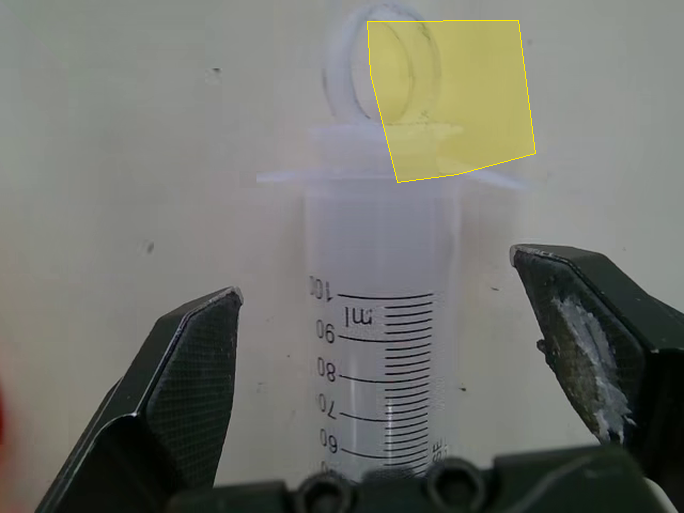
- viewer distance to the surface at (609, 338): 2.6 inches
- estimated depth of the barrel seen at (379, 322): 4.1 inches
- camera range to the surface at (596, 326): 2.7 inches
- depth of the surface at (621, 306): 2.6 inches
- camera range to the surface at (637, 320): 2.5 inches
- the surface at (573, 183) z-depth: 4.7 inches
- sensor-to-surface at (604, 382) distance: 2.7 inches
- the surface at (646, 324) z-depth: 2.4 inches
